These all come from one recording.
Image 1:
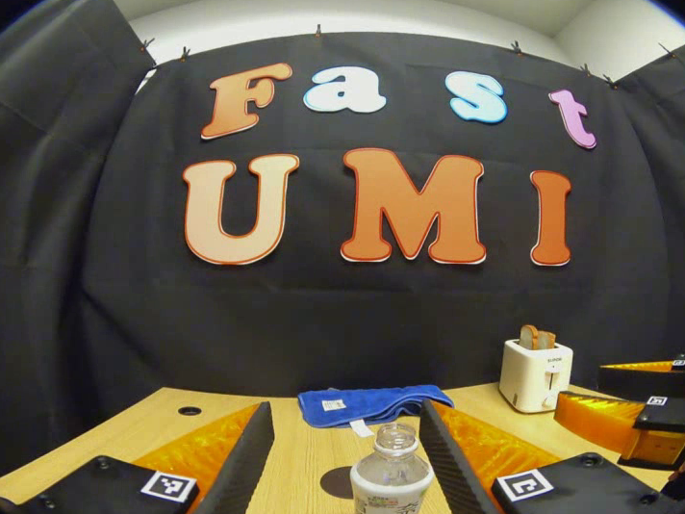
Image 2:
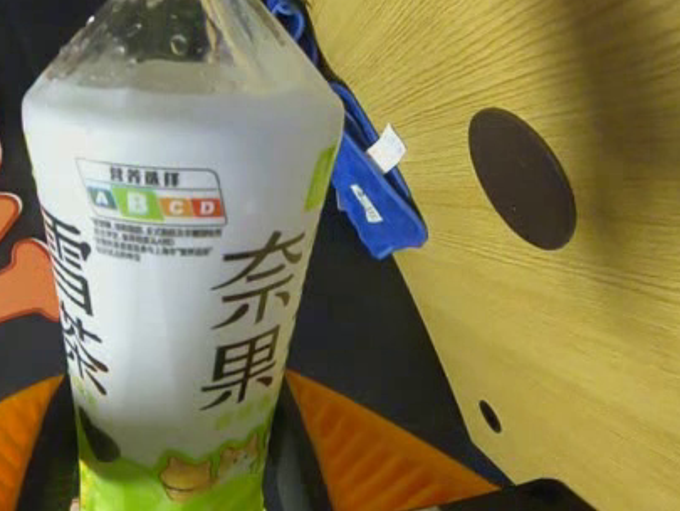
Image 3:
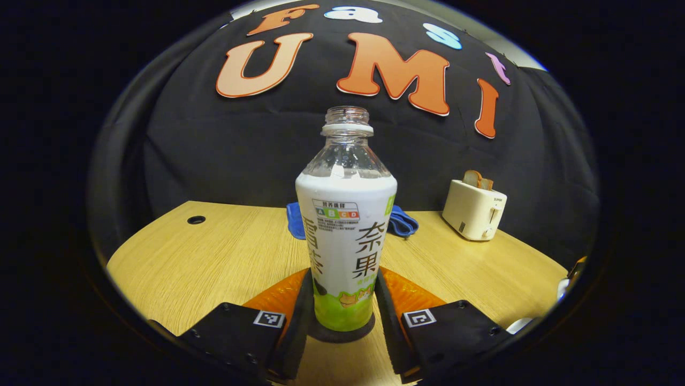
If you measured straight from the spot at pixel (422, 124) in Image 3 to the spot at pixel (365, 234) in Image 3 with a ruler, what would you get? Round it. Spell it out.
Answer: forty-eight centimetres
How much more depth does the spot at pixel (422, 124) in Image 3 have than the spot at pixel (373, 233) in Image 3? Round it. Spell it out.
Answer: thirty-four centimetres
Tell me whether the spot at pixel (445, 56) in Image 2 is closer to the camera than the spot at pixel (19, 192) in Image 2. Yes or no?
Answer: yes
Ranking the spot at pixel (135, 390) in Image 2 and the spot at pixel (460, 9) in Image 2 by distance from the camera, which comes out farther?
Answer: the spot at pixel (460, 9) in Image 2
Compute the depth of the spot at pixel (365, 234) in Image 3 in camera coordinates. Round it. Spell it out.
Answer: eight centimetres
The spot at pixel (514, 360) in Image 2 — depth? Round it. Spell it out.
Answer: fifty-one centimetres
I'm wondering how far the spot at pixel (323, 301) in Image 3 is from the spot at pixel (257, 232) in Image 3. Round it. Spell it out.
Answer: twenty-eight centimetres
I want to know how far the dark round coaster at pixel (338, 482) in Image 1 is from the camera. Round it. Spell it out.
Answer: thirty-two centimetres
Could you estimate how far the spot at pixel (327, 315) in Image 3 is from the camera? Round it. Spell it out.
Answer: eleven centimetres
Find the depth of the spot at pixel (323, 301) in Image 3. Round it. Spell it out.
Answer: eleven centimetres
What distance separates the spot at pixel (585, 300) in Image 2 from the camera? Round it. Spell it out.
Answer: thirty-four centimetres
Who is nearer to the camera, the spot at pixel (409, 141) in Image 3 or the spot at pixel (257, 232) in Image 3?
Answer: the spot at pixel (257, 232) in Image 3
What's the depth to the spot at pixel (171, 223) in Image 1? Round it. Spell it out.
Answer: sixty-eight centimetres
